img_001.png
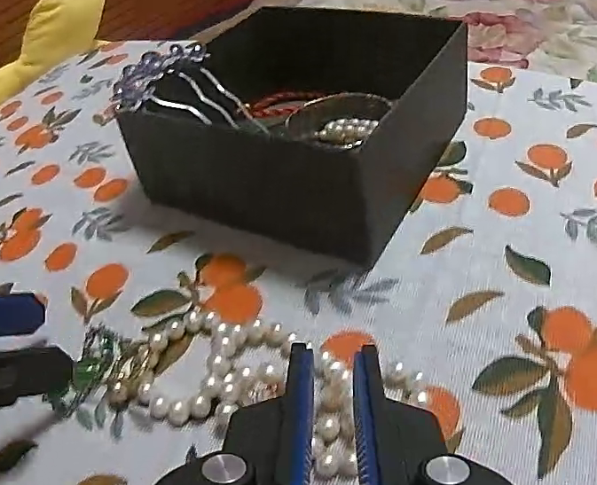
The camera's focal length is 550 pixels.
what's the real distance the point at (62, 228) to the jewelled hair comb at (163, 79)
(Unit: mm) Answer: 99 mm.
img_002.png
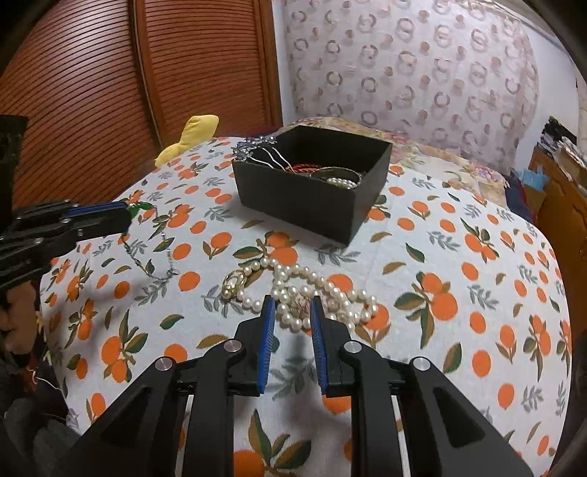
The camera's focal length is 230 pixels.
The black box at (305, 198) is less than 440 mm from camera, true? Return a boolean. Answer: True
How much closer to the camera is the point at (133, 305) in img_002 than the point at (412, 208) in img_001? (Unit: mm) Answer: 78 mm.
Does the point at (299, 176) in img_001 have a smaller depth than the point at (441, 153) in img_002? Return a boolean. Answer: True
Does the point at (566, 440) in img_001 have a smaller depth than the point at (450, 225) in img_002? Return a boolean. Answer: True
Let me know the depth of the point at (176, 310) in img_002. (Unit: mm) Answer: 159 mm.
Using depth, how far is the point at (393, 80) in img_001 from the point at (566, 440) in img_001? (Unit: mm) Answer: 207 mm.
